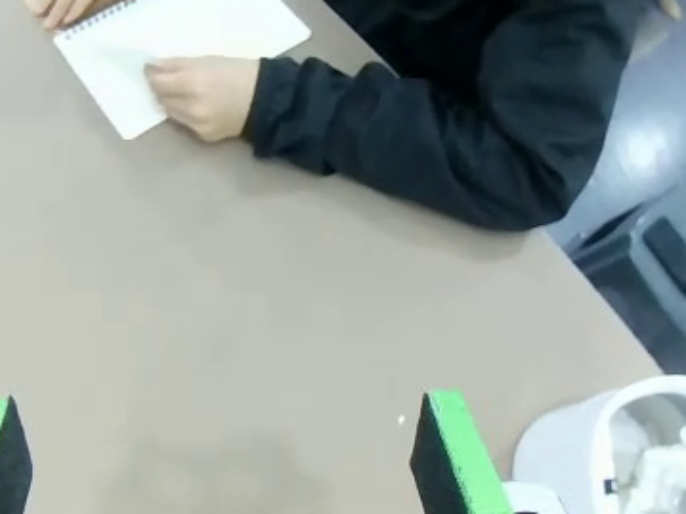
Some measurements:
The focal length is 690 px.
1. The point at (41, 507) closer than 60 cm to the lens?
Yes
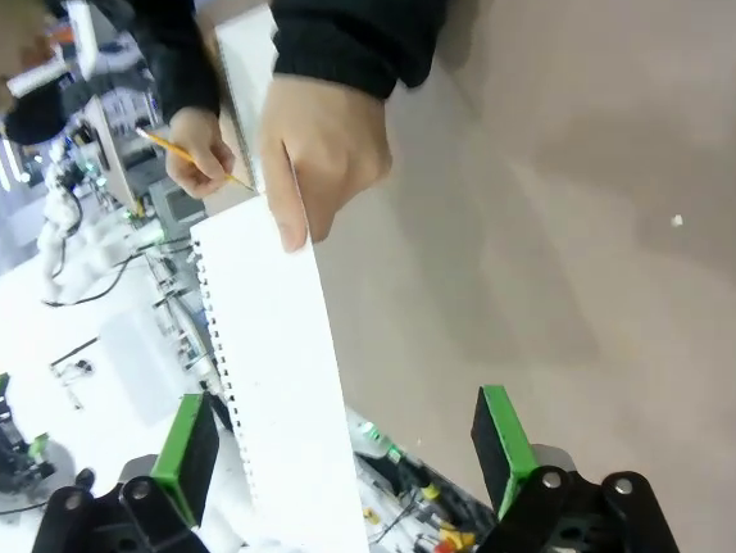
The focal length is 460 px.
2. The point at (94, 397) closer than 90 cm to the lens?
No
